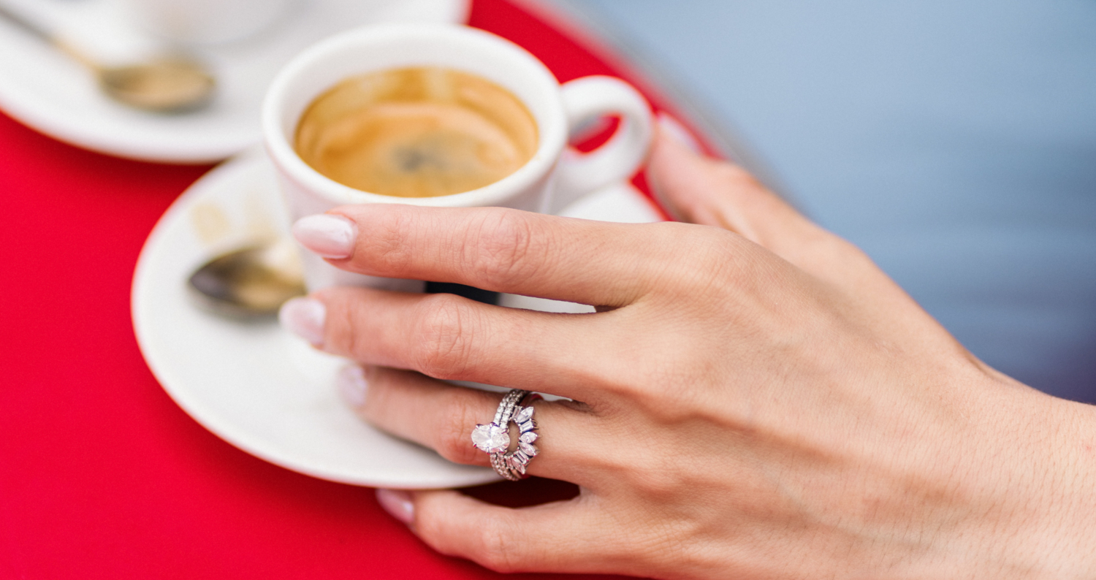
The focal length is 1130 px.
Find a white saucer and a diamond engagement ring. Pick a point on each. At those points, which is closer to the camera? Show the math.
White saucer: at (272, 361), depth ~ 27.0 cm
Diamond engagement ring: at (501, 435), depth ~ 23.4 cm
Compare the depths: 23.4 < 27.0
Answer: diamond engagement ring
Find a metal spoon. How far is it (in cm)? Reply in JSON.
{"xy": [250, 280], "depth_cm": 28.2}
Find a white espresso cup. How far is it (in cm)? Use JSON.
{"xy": [480, 60], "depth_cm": 27.0}
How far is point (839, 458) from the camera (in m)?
0.24
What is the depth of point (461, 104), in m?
0.29
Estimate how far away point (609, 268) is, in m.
0.23
